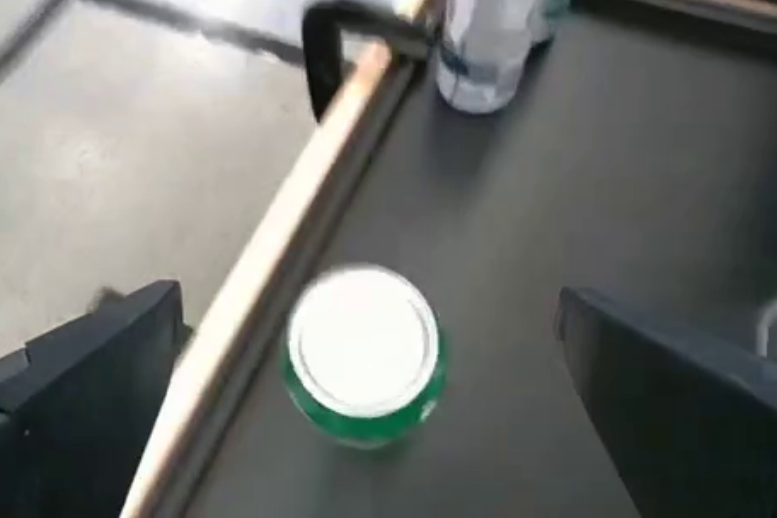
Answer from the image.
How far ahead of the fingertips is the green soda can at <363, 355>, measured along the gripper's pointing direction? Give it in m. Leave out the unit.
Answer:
0.073
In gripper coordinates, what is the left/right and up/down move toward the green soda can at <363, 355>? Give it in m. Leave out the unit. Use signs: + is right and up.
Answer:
0.005, -0.059
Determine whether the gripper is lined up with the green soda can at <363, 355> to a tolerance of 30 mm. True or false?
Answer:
false
